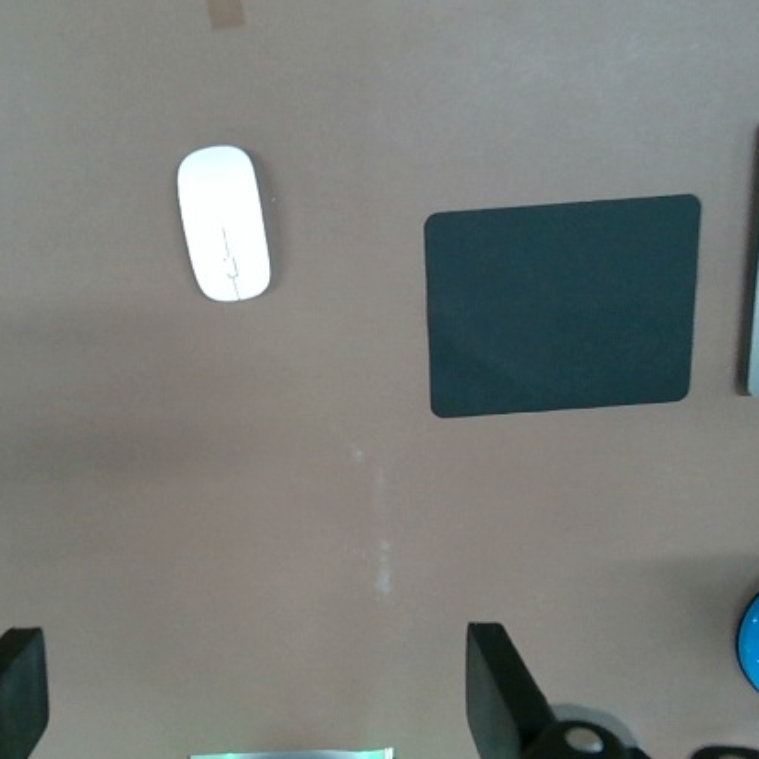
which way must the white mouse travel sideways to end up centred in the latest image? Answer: Right.
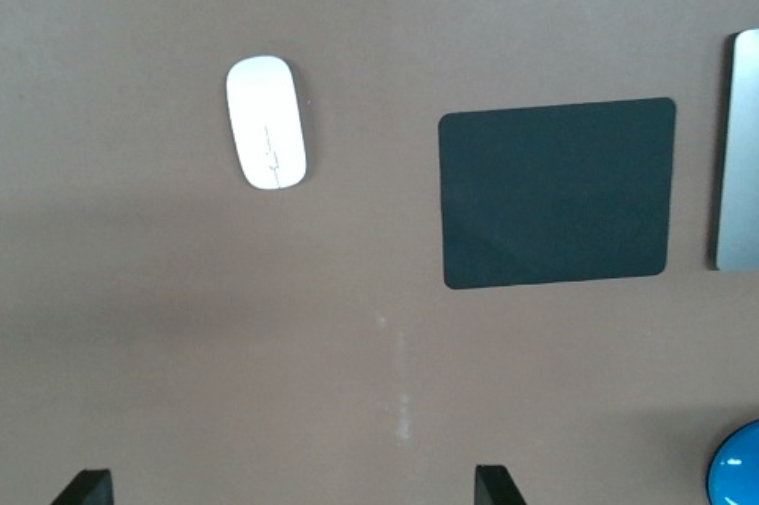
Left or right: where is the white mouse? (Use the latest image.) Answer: Left.
